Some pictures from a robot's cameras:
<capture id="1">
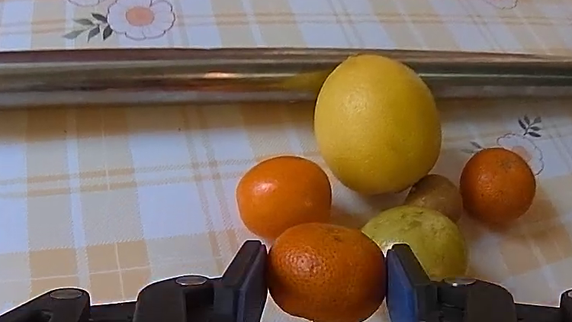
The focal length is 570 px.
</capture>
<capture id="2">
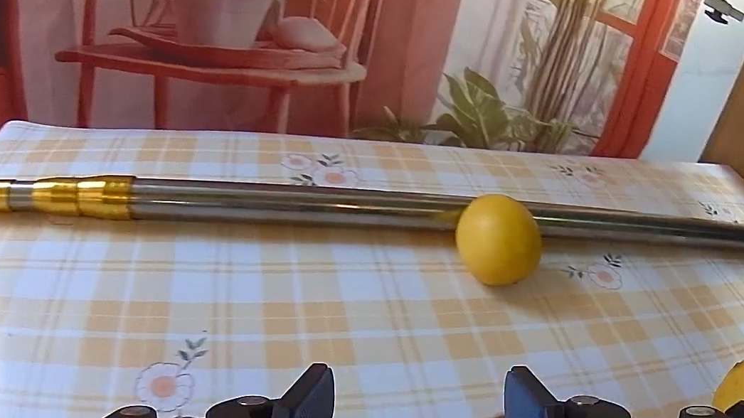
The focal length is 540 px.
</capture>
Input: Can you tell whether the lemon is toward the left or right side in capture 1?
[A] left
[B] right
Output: [B]
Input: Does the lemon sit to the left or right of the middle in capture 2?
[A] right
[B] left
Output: [A]
